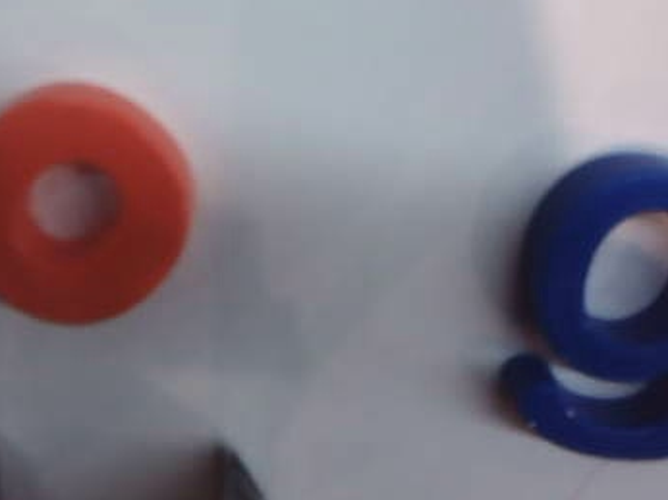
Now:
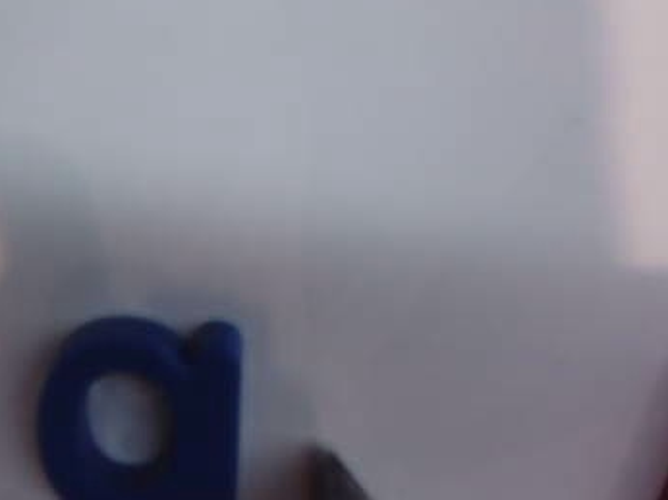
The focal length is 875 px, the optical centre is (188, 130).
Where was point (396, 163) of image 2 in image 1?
out of view
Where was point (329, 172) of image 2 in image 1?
out of view
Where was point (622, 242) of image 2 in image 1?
out of view
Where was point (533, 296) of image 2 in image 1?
out of view
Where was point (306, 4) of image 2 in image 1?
out of view
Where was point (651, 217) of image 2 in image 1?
out of view
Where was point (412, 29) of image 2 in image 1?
out of view
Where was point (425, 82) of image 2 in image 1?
out of view
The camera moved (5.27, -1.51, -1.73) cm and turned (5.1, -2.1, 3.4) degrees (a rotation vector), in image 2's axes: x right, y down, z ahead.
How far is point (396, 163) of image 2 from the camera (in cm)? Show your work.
Match in image 1: out of view, so can't triangulate
Estimated depth ≈ 9.6 cm
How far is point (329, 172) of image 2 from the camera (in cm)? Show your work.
Match in image 1: out of view, so can't triangulate
Estimated depth ≈ 9.7 cm
